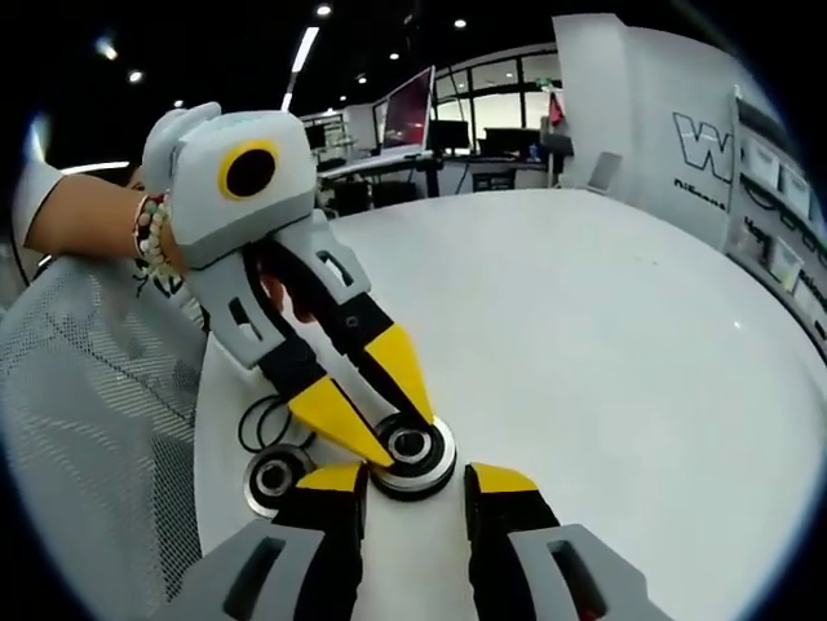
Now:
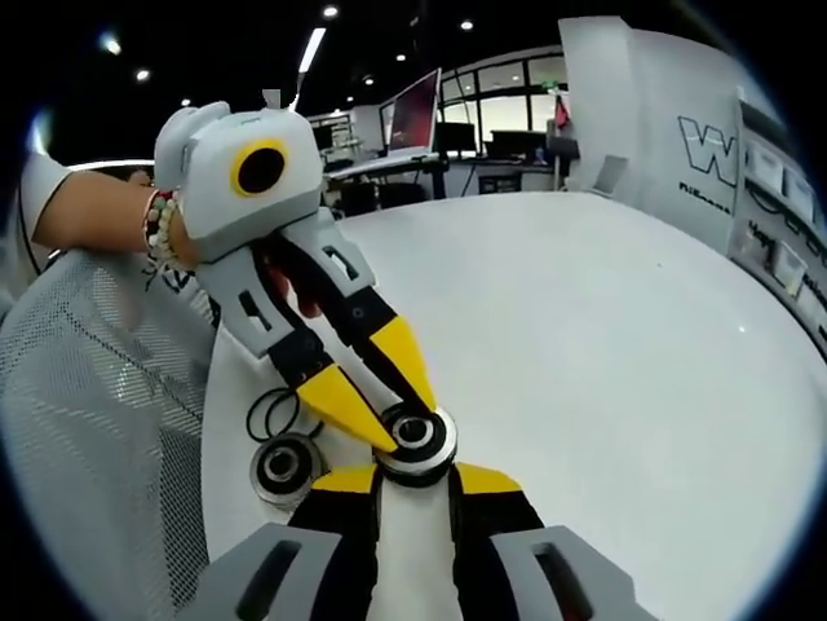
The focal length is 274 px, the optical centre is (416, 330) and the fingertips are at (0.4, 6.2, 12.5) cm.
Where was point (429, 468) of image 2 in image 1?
[427, 482]
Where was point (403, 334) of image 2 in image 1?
[400, 343]
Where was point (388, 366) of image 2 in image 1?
[383, 377]
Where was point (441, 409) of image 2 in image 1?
[439, 420]
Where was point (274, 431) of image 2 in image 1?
[266, 441]
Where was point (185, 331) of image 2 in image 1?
[177, 338]
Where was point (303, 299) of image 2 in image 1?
[297, 304]
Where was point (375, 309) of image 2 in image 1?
[370, 317]
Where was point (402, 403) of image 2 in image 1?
[398, 413]
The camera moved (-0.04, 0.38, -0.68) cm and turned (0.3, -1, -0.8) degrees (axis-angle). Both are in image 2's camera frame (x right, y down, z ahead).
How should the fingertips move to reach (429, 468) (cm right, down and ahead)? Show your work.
Match in image 1: (427, 482)
Lens distortion: too large to triangulate
Depth by eye ≈ 11.1 cm
Right of the camera ≈ 0.6 cm
Down from the camera ≈ 6.1 cm
Offset = (right, down, depth) − fingertips = (0.6, 6.1, 11.1) − (0.4, 6.2, 12.5) = (0.2, -0.1, -1.4) cm
Between the fingers? yes
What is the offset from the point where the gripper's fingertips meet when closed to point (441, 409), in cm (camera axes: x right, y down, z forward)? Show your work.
Match in image 1: (439, 420)
Lens distortion: small
Corrected for the turn = (439, 420) rotated by (-0.3, 1, 0.8) degrees = (443, 422)
Parallax in y = 422 − 409 = 13 px
Pixels from centre = 422 − 330 = 92 px
Depth = (focal length × move down − pixels from centre × move ahead) / parallax = (274 × 0.38 − 92 × (-0.68)) / 13 = (104.12 − (-62.56)) / 13 = 166.68 / 13 = 12.8 cm
Right of the camera = (x − centre x) × depth / focal length = (441 − 416) × 12.8 / 274 = 1.2 cm
Down from the camera = (y − centre y) × depth / focal length = (409 − 330) × 12.8 / 274 = 3.7 cm
Offset = (right, down, depth) − fingertips = (1.2, 3.7, 12.8) − (0.4, 6.2, 12.5) = (0.8, -2.5, 0.3) cm
Between the fingers? no
